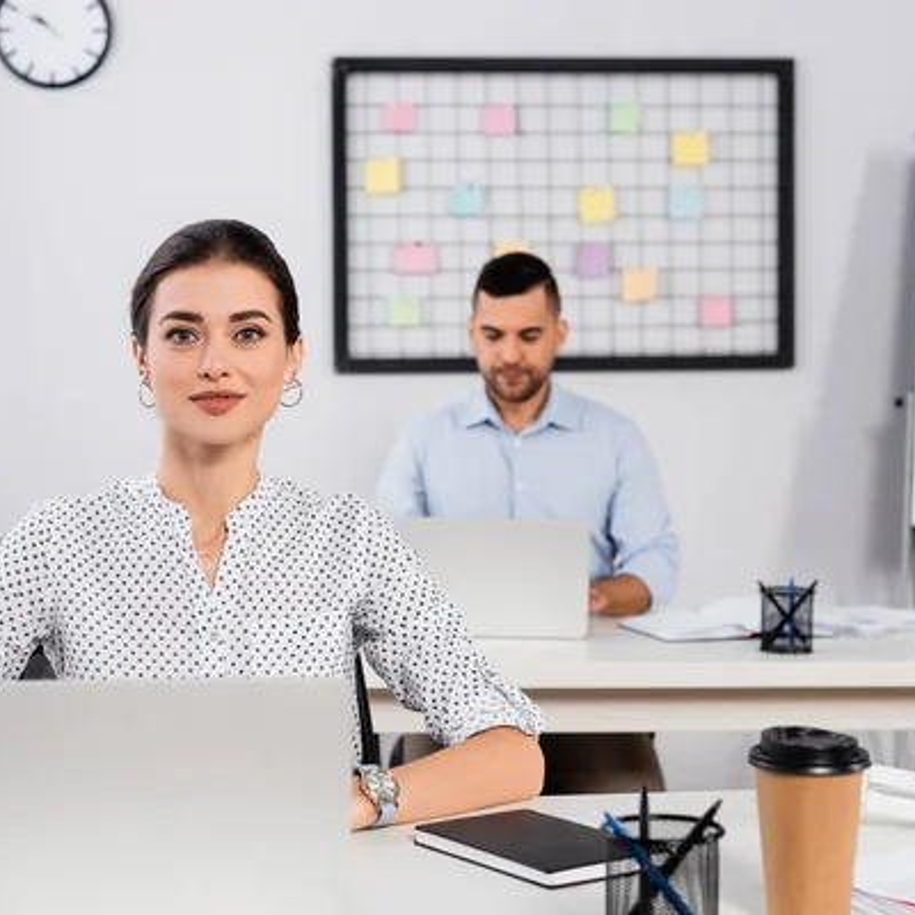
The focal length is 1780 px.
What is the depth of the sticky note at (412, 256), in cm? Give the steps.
Edge pixels: (392, 258), (436, 258)
Actual size across the line of sight ≈ 10.2 cm
Apparent size = 436 - 392 = 44 px
Depth = focal length · actual size / apparent size = 1780 · 10.2 / 44 = 412.6 cm
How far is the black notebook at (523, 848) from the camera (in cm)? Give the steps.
Edge pixels: (417, 826), (605, 878)
Actual size across the line of sight ≈ 16.9 cm
Apparent size = √((605 - 417)² + (878 - 826)²) = 195 px
Depth = focal length · actual size / apparent size = 1780 · 16.9 / 195 = 154.3 cm
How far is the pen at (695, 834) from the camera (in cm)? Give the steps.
Edge pixels: (721, 801), (663, 876)
Actual size across the line of sight ≈ 6.7 cm
Apparent size = √((721 - 663)² + (876 - 801)²) = 95 px
Depth = focal length · actual size / apparent size = 1780 · 6.7 / 95 = 125.5 cm
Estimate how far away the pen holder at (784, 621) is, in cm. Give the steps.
Edge pixels: (789, 582), (789, 653)
Actual size across the line of sight ≈ 11.0 cm
Apparent size = 653 - 582 = 71 px
Depth = focal length · actual size / apparent size = 1780 · 11.0 / 71 = 275.8 cm
